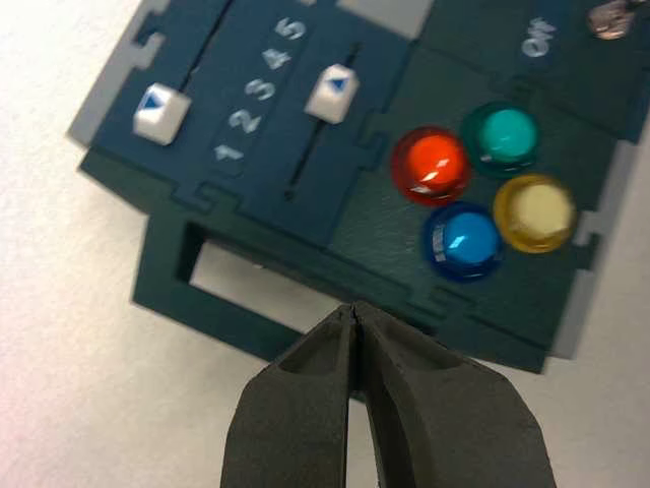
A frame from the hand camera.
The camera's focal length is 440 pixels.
The depth of the end handle at <190, 255> is 18.1 cm.
Between the spot at pixel <269, 422> and the spot at pixel <242, 68>, the one that comes first in depth is the spot at pixel <269, 422>.
The spot at pixel <187, 429> lies at roughly 23.9 cm from the camera.
Of the spot at pixel <283, 313> and the spot at pixel <414, 273>, the lower depth value goes to the spot at pixel <414, 273>.
The spot at pixel <141, 263> has a depth from the camera of 16.5 cm.
In this image, the depth of the spot at pixel <202, 298> is roughly 16.5 cm.
